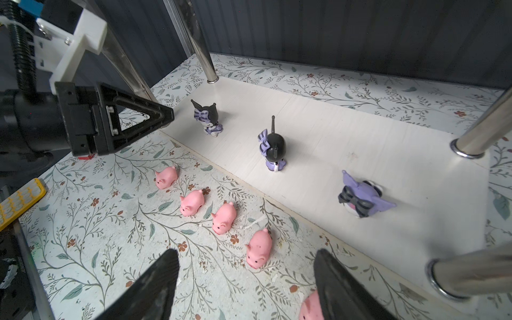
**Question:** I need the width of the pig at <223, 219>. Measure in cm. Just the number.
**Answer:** 3.1

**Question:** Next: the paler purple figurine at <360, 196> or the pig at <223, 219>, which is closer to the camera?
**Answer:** paler purple figurine

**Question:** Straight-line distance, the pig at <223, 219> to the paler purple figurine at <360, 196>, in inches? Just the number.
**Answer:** 7.5

